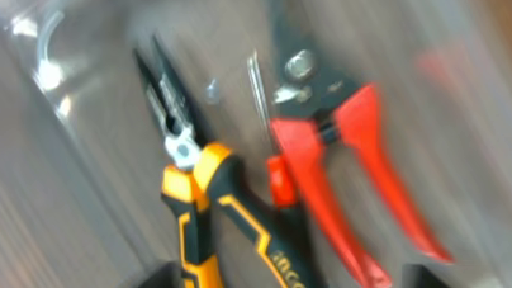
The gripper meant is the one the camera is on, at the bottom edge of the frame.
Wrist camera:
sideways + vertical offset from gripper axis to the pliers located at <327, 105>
right: 1.4 cm / up: 0.3 cm
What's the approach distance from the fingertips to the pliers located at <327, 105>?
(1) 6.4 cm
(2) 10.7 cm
(2)
